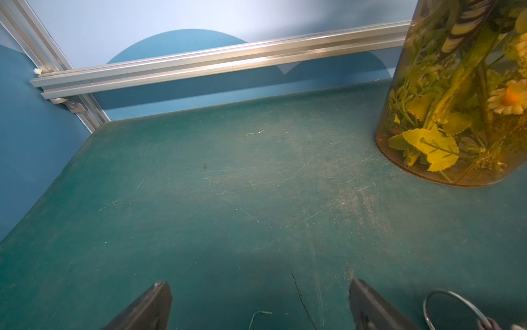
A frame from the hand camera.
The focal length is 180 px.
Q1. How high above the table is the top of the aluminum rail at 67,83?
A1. 0.091 m

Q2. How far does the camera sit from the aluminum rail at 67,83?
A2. 0.306 m

